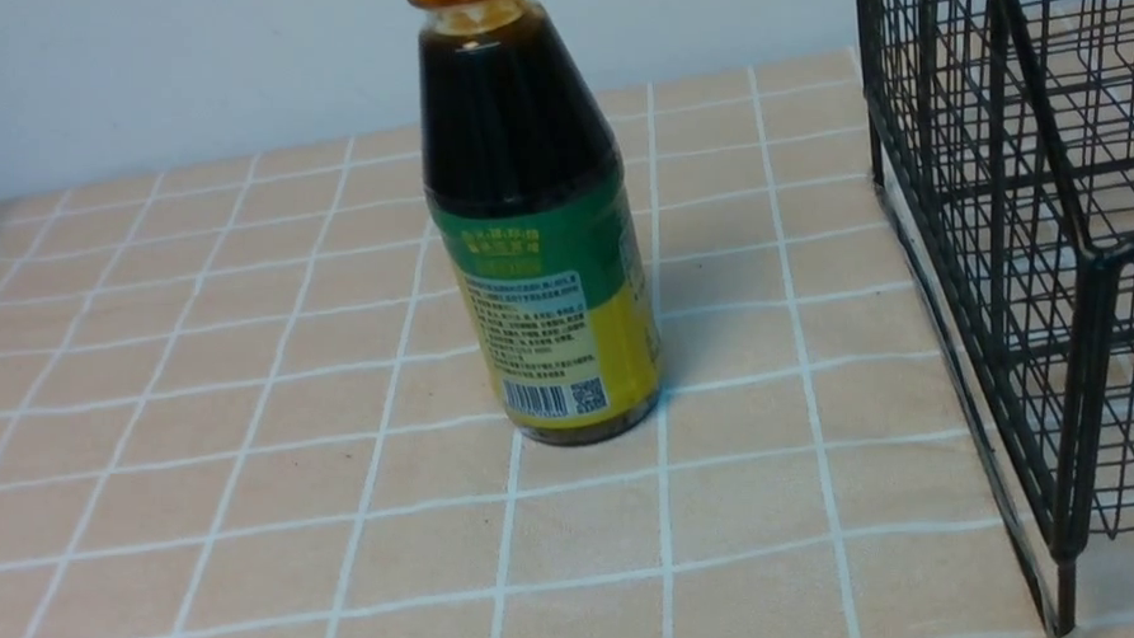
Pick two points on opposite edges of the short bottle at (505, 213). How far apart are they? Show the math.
Physical size ≈ 5.2 cm
Edge pixels: (437, 228), (623, 189)
Apparent size = √((623 - 437)² + (228 - 189)²) = 190 px
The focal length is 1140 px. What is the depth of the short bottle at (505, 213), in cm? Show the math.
Depth = focal length · physical size / apparent size = 1140 · 5.2 / 190 = 31.2 cm
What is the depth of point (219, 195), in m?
0.532
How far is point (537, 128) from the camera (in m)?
0.294
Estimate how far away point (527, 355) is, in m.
0.337
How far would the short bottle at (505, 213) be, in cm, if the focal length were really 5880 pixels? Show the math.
Depth = focal length · physical size / apparent size = 5880 · 5.2 / 190 = 160.9 cm
